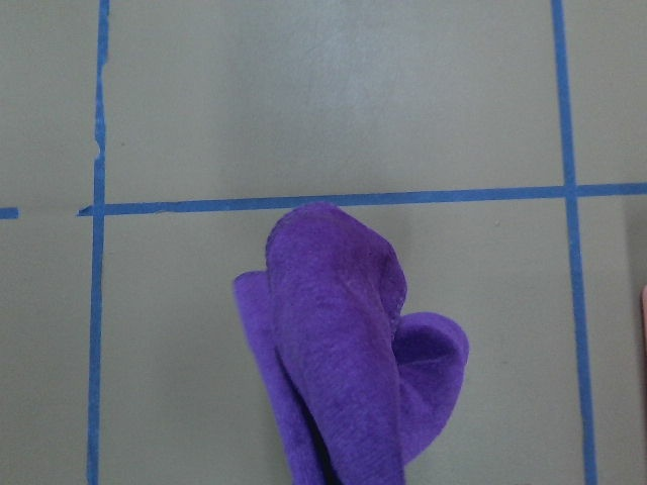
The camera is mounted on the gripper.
Please report the distance between the lens and the spot at pixel (x=633, y=256). Measure in millimetres.
388
What is the distance between the camera and the spot at pixel (x=227, y=42) in millimetres?
417
What depth does the camera see the spot at pixel (x=181, y=137) at in millimetres?
410
Estimate how far the spot at pixel (x=479, y=337) lies from the spot at pixel (x=633, y=256) in the physical scene. Measure in millimetres.
145
please estimate depth for the spot at pixel (x=36, y=122)
Measure in millimetres.
415
What's the z-distance of the spot at pixel (x=479, y=337) from the camera in millimetres?
386
